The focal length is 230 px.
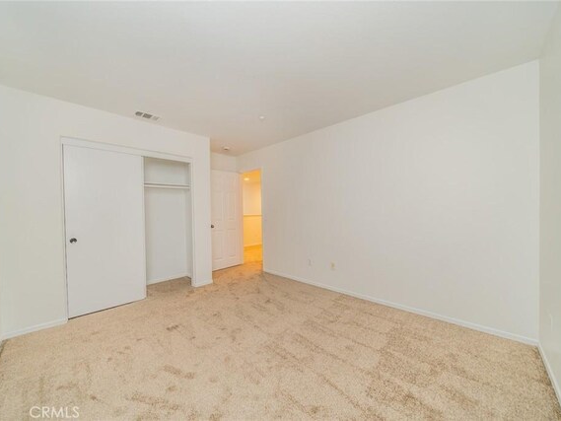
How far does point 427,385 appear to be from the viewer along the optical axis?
1.62 m

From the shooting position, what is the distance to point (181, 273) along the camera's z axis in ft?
14.3

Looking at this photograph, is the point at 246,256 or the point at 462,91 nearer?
the point at 462,91

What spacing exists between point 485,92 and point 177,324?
396 cm

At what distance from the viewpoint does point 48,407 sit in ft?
4.69

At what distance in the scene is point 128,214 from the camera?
3091mm

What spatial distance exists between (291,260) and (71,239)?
10.3 ft

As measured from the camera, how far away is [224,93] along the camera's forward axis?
2445 millimetres

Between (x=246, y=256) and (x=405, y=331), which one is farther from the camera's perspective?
(x=246, y=256)

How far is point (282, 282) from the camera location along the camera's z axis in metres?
3.92

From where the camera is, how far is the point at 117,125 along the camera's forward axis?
9.64 ft

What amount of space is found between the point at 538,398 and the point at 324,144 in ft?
10.6

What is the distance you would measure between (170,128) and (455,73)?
11.8 feet

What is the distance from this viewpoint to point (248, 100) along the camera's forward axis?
103 inches

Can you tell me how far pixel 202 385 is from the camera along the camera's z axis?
162cm

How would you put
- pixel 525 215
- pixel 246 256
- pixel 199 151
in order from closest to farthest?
pixel 525 215, pixel 199 151, pixel 246 256

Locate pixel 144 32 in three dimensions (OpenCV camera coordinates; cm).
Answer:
(-98, -127, 159)

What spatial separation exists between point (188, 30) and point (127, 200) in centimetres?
238

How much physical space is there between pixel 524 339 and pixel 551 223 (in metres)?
1.14

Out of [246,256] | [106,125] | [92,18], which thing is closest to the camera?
[92,18]

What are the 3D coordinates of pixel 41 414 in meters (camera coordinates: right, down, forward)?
(-1.50, 1.28, 1.38)

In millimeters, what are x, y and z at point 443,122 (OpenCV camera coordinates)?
(1765, -956, 2519)

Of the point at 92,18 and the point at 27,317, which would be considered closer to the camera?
the point at 92,18
